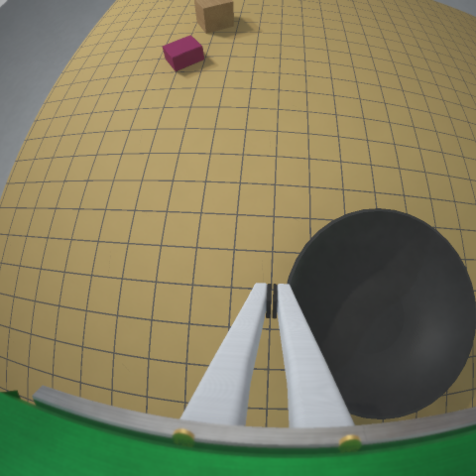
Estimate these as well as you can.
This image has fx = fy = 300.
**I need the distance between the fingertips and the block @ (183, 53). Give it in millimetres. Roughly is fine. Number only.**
404

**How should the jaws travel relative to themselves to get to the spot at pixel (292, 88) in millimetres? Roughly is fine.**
right by 25, then up by 200, then forward by 280

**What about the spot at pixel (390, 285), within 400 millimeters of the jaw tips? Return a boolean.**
true

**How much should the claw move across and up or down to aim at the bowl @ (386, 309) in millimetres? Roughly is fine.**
right by 119, then down by 70

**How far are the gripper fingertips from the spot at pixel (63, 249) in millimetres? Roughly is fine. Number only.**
288

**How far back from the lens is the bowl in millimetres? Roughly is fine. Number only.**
301

